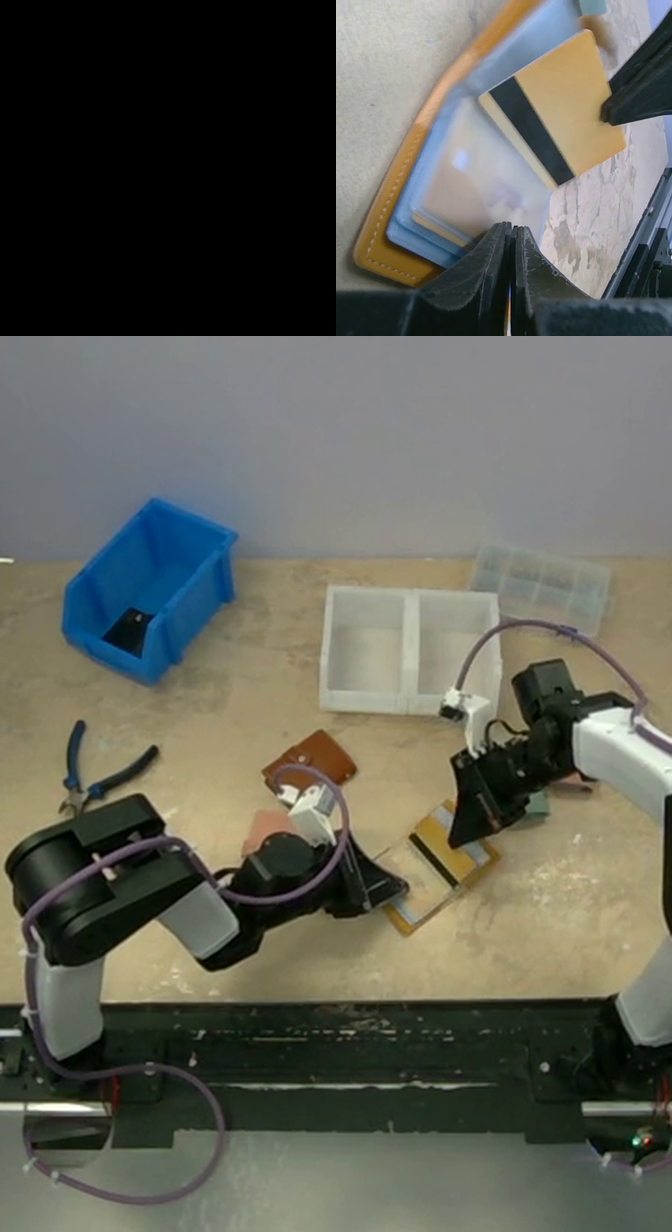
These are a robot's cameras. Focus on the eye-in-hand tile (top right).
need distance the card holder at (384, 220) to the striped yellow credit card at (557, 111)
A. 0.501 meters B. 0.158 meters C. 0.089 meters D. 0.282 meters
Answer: C. 0.089 meters
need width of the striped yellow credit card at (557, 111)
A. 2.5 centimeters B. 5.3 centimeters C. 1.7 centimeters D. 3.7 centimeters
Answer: B. 5.3 centimeters
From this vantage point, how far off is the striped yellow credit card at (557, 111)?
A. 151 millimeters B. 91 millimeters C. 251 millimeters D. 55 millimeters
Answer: A. 151 millimeters
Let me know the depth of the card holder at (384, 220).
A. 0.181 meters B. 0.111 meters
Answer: B. 0.111 meters
